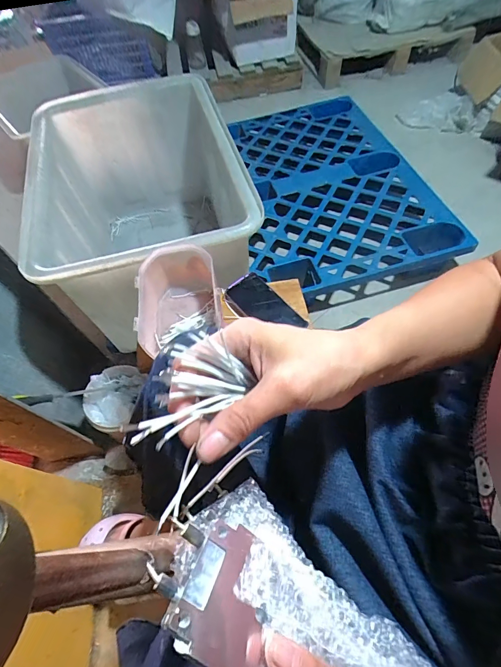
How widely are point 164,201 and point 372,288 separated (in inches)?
31.21

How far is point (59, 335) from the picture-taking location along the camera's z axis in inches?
36.29

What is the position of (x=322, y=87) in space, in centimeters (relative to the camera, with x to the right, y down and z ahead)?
(36.9, -126.0, 179.9)

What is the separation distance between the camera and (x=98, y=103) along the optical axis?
94.7cm

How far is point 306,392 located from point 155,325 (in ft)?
1.64

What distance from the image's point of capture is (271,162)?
1349mm

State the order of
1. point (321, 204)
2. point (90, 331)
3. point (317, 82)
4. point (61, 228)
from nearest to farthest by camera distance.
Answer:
point (61, 228), point (90, 331), point (321, 204), point (317, 82)

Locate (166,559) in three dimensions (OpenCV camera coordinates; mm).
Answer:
(-50, 135, 209)

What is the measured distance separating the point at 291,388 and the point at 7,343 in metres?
0.80

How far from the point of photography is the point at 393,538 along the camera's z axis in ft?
0.99

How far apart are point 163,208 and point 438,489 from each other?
1.23m

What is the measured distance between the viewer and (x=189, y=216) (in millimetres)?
1222

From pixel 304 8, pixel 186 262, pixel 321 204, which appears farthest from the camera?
pixel 304 8

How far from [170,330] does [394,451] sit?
44.1cm

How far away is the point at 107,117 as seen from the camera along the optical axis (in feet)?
3.22

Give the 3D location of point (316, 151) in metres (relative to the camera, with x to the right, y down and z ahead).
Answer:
(0.258, -0.713, 1.380)

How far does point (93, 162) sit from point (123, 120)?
0.579 ft

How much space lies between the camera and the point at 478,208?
135.2 centimetres

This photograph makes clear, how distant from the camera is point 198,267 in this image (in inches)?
26.97

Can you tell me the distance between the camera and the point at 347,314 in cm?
117.9

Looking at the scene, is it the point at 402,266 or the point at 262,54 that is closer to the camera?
the point at 402,266

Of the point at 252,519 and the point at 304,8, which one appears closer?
the point at 252,519

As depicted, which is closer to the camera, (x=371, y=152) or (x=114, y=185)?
(x=114, y=185)
